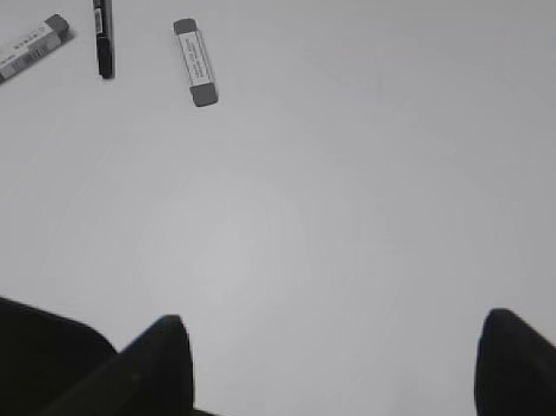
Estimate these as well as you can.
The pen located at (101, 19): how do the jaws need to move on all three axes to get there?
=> 153 mm left, then 42 mm up, then 327 mm forward.
